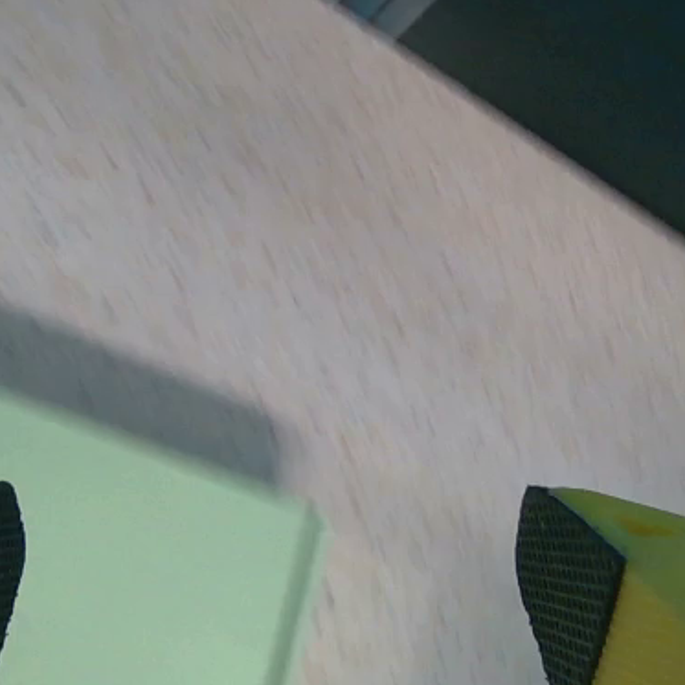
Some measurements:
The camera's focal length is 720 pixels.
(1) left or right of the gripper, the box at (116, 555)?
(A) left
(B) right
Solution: (A)
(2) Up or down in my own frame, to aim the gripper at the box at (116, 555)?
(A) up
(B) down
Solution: (B)
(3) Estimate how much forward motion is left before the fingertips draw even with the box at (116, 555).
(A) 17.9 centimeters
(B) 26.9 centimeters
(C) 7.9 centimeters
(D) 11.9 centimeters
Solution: (C)
